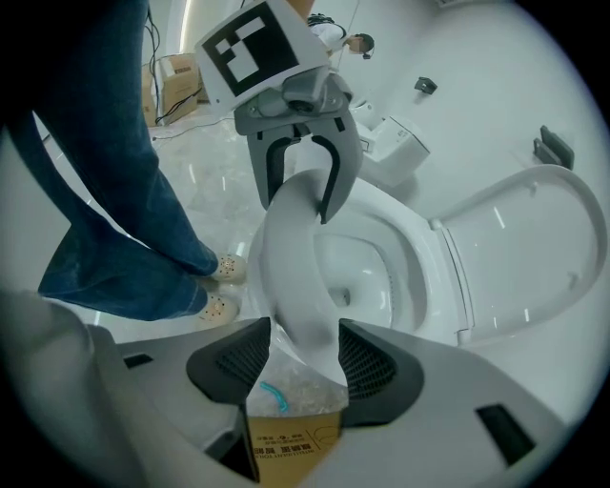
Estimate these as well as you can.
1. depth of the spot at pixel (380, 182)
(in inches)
Approximately 29.4 in.
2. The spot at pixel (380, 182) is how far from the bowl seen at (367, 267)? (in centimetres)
Approximately 59.8 cm.
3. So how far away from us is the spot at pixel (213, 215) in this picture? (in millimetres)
Approximately 599 mm.
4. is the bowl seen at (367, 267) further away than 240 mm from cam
Yes.
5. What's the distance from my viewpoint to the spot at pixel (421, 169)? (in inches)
Approximately 28.0 in.
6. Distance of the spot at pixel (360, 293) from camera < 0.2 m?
No.
